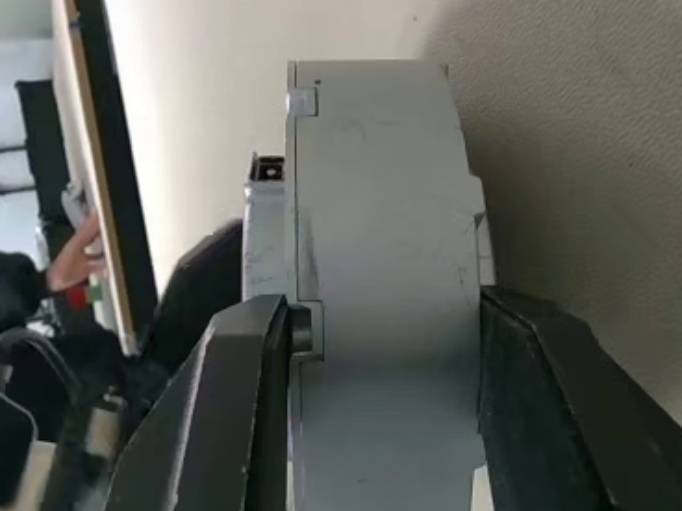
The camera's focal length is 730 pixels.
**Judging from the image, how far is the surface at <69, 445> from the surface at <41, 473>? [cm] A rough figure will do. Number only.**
1

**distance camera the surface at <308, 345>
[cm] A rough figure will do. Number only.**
9

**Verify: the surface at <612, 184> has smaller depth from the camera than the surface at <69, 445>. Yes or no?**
yes

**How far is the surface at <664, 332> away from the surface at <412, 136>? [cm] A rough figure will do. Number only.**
5

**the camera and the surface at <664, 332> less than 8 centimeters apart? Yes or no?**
no

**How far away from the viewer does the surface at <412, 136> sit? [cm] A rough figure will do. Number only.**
10

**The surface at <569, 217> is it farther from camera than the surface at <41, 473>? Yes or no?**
no

